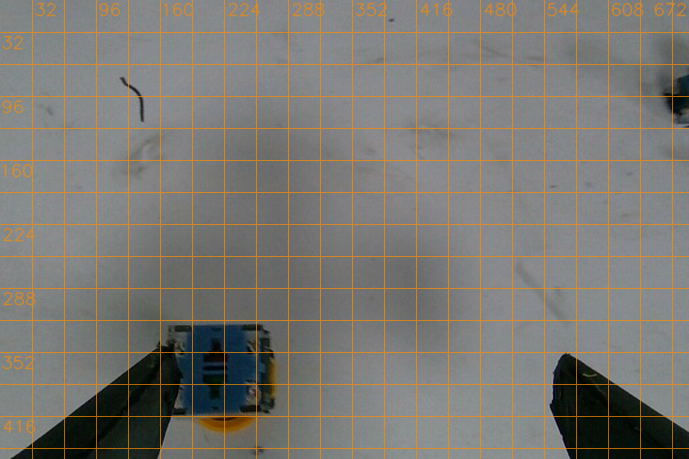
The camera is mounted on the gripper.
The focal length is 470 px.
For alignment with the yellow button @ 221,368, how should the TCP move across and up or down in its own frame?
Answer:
41 mm to the left / 40 mm down
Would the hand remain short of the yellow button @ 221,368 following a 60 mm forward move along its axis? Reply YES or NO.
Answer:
NO
